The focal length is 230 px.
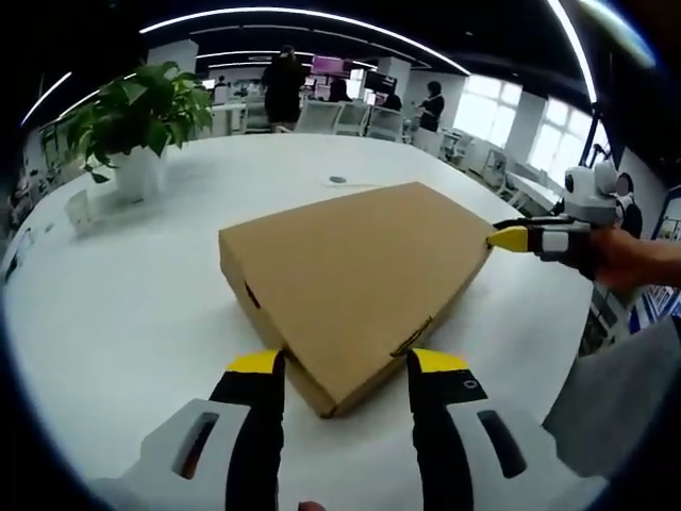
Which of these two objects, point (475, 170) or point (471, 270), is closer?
point (471, 270)

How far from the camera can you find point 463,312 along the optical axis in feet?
0.859

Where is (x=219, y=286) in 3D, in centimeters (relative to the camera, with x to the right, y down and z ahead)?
(-14.9, 3.8, 22.8)

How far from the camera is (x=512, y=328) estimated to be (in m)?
0.249

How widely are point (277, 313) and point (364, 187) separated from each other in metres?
0.440

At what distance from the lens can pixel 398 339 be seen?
0.376ft

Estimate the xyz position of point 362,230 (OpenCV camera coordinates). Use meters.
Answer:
(0.011, -0.019, 0.185)

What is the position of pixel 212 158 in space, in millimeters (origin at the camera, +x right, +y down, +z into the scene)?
(-418, -293, 551)

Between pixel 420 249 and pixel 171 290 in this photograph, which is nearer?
pixel 420 249

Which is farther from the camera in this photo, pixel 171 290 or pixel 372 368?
pixel 171 290

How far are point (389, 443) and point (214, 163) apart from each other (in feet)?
2.300

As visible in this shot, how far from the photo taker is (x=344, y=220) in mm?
190

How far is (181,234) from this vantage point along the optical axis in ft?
0.917

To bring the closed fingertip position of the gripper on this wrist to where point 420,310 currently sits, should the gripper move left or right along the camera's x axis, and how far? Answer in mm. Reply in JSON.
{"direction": "right", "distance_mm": 47}

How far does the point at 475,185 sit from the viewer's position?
78.2 centimetres

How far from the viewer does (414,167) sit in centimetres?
74.9

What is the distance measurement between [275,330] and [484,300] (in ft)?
0.979

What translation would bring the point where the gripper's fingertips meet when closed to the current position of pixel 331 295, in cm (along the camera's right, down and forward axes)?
(-0.7, -2.6, 0.4)

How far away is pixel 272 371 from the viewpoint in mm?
89

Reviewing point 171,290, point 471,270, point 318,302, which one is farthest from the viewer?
point 171,290

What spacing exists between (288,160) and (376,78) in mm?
3635

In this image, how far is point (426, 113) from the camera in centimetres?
291.4

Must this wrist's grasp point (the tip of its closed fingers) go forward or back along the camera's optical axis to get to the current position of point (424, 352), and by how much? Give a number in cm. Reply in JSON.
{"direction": "back", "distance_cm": 2.0}

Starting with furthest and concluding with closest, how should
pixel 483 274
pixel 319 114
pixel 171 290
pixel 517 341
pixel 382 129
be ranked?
pixel 382 129 > pixel 319 114 > pixel 483 274 > pixel 517 341 > pixel 171 290

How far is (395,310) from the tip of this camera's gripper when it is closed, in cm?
3.5

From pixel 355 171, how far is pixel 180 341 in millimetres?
555

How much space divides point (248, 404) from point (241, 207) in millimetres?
362
